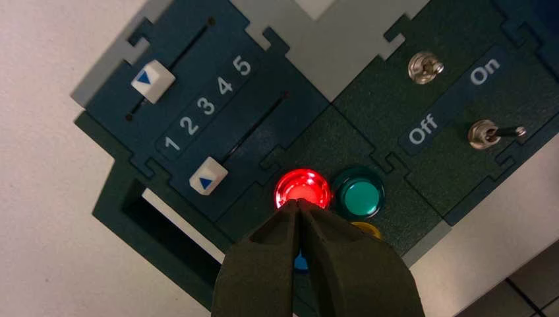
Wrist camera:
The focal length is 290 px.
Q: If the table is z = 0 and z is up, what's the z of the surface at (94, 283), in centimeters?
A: approximately 0.0 cm
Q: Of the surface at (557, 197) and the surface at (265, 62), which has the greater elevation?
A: the surface at (265, 62)
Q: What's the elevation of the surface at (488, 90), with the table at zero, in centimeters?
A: approximately 8.5 cm
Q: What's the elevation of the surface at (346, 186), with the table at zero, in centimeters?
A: approximately 9.1 cm
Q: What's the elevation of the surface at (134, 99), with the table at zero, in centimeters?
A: approximately 8.6 cm
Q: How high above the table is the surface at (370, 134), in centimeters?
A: approximately 8.5 cm
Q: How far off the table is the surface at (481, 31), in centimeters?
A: approximately 8.5 cm
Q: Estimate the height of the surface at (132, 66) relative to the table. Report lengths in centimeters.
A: approximately 8.6 cm
